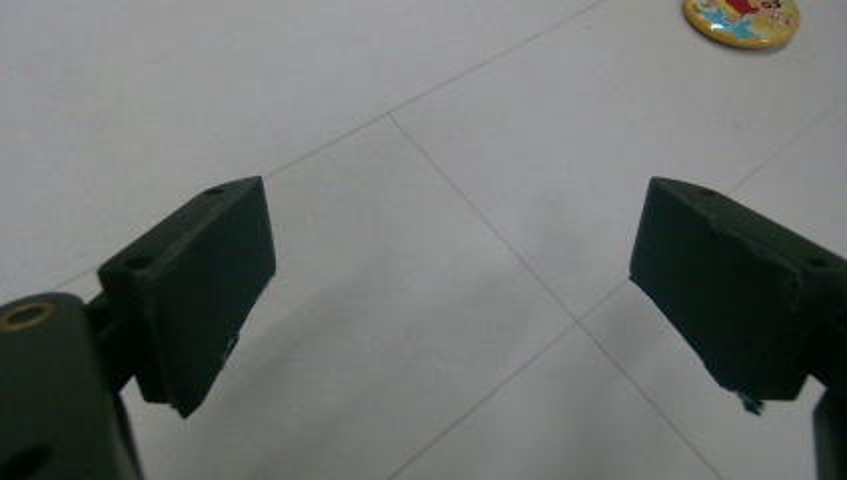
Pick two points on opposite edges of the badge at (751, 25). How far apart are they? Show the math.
True size ≈ 4.0 cm
Edge pixels: (692, 25), (798, 25)
Apparent size = 798 - 692 = 106 px
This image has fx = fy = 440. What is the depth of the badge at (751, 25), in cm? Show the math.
Distance from the camera = focal length · true size / apparent size = 440 · 4.0 / 106 = 16.6 cm
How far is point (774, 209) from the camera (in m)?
0.140
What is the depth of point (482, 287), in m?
0.124
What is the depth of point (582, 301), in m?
0.123
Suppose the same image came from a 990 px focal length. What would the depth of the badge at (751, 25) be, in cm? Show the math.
Distance from the camera = focal length · true size / apparent size = 990 · 4.0 / 106 = 37.4 cm
